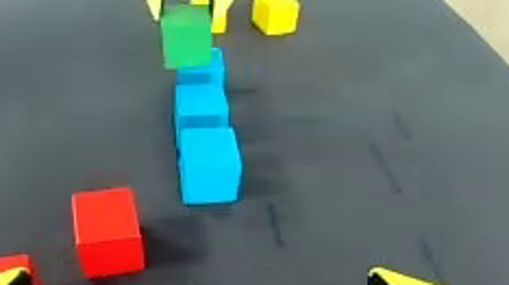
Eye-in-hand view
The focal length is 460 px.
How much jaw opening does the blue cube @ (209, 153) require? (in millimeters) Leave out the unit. 32
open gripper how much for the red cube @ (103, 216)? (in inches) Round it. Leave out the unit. 1
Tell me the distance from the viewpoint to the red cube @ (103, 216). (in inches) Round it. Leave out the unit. 8
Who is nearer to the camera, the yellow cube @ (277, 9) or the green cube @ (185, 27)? green cube
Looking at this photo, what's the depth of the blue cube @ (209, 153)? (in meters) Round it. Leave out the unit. 0.24
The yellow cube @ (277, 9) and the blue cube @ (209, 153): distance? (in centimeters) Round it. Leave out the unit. 20
